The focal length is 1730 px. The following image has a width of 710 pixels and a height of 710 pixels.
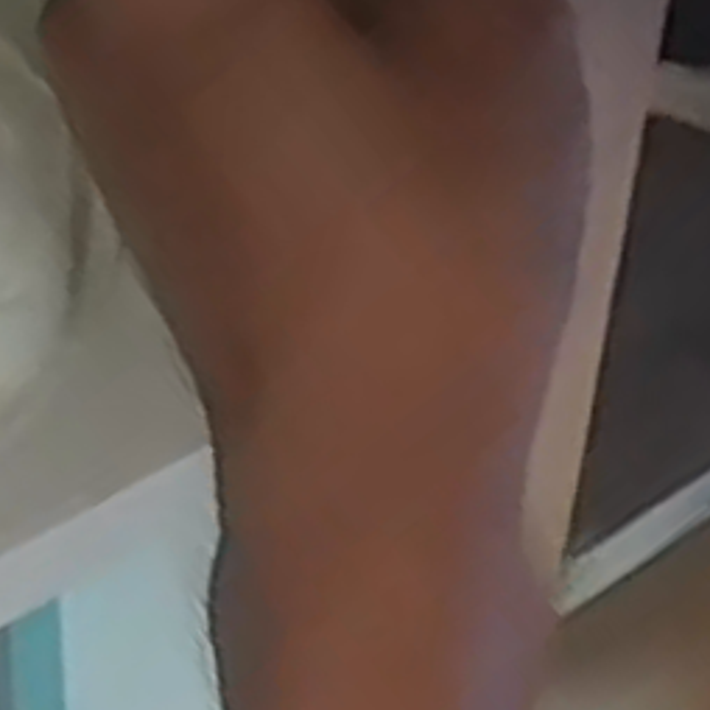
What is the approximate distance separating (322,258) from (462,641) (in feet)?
0.182

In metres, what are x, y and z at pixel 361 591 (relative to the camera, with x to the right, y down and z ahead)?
(0.001, 0.032, 0.231)

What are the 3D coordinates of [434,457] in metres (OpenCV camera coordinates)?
(0.011, 0.014, 0.239)

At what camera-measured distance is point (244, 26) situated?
23.1cm

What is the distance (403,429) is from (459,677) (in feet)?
0.114

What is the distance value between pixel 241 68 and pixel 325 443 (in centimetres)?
5.0

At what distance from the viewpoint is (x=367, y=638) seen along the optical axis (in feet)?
0.755

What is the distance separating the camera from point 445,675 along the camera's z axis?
0.234 m

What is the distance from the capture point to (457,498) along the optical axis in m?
0.240

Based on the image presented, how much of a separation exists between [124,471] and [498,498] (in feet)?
0.342

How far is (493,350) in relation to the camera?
0.797ft

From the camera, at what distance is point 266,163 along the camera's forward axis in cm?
23.4

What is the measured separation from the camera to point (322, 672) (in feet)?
0.746

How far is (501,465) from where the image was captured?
0.244 meters

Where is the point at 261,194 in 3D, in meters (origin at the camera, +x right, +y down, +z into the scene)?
(-0.013, -0.021, 0.234)

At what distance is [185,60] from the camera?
233 millimetres
